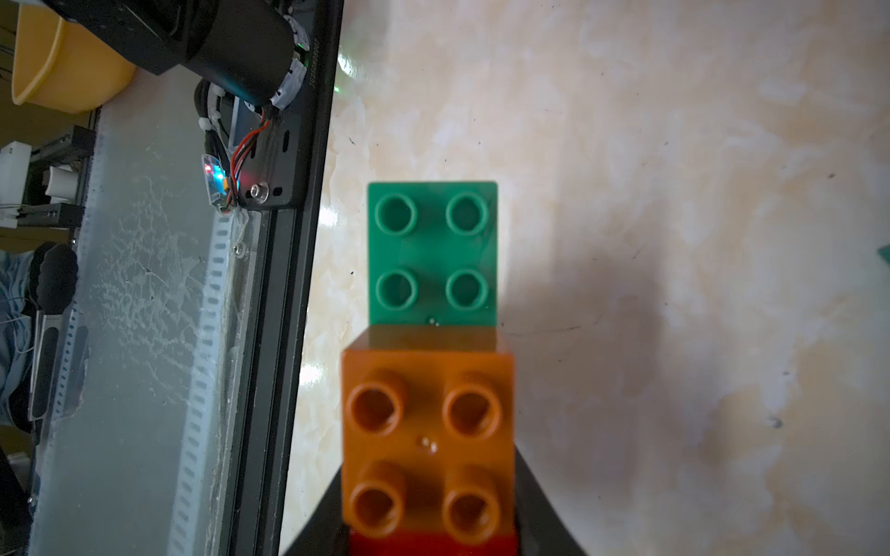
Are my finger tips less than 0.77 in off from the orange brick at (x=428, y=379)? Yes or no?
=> no
